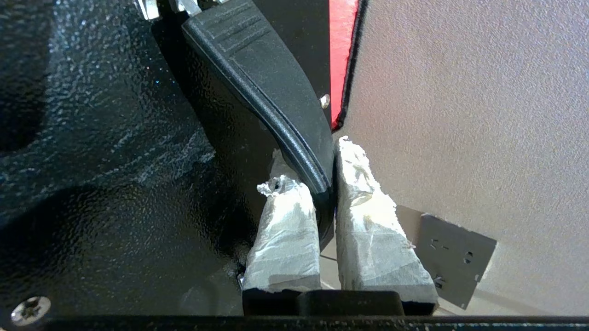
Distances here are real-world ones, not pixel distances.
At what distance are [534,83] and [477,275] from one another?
0.281 metres

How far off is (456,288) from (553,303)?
0.371 ft

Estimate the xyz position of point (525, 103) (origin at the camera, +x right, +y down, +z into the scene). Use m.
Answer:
(0.205, -0.057, 0.261)

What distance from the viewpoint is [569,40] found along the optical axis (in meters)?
0.222

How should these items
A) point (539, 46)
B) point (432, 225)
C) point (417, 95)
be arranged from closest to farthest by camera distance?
point (539, 46) → point (417, 95) → point (432, 225)

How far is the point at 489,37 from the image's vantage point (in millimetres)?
247

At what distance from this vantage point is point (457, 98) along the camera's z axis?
0.955 ft

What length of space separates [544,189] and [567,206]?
0.086 ft

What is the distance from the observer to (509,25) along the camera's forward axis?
236 millimetres

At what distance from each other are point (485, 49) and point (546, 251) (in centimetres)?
24.8

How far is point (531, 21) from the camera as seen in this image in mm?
227

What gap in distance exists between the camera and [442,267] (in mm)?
437

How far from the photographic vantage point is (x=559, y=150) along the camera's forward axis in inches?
10.56

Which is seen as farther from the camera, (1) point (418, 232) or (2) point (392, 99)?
(1) point (418, 232)

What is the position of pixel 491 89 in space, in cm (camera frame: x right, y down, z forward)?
(18.0, -7.1, 26.9)

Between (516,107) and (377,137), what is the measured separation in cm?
14.5

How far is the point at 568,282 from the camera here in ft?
1.129

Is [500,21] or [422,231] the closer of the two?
[500,21]

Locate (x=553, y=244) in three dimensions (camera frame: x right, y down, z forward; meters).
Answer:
(0.288, 0.086, 0.327)

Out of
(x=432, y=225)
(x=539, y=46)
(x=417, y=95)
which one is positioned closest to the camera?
(x=539, y=46)

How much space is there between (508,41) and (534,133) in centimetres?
9.0

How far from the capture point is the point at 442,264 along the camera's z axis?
433 millimetres

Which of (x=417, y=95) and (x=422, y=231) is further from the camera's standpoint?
(x=422, y=231)
